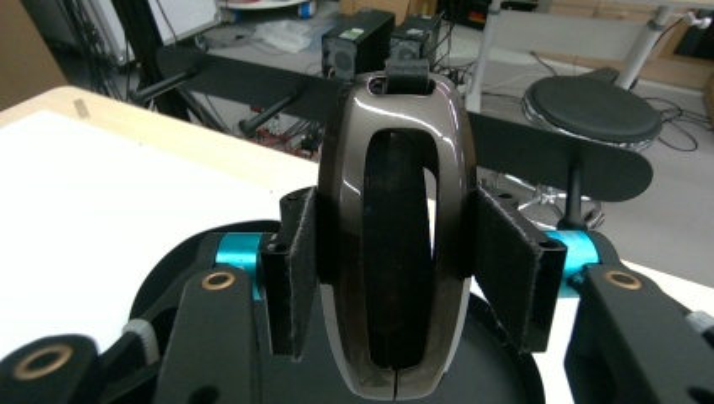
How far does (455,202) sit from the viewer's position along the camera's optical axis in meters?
0.091

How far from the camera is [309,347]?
27.5 centimetres

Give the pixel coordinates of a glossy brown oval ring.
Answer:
(393,228)

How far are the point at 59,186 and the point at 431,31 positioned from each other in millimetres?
1502

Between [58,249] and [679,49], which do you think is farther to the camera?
[679,49]

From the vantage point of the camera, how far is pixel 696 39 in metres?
1.695

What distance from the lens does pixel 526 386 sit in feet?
0.809

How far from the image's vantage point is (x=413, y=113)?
90 millimetres

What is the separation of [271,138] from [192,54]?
117.5 cm

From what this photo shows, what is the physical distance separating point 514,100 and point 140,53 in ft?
4.885

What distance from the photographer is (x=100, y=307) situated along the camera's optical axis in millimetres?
293

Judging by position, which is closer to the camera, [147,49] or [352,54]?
[147,49]

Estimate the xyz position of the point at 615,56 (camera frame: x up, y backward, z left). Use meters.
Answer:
(0.586, -1.465, -1.045)

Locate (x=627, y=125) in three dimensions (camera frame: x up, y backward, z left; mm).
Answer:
(176, -839, -626)

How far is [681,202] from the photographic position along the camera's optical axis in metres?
1.204

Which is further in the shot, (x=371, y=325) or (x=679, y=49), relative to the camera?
(x=679, y=49)

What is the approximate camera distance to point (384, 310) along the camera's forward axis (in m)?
0.095

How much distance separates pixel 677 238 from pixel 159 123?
1.392 metres
